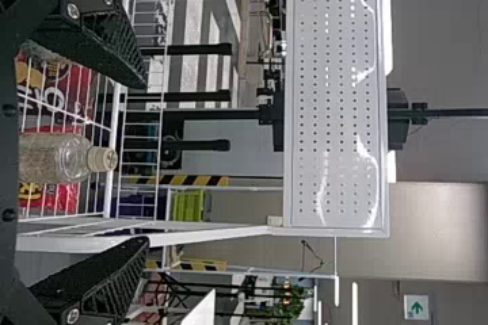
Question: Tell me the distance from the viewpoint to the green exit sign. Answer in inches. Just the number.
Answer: 111.1

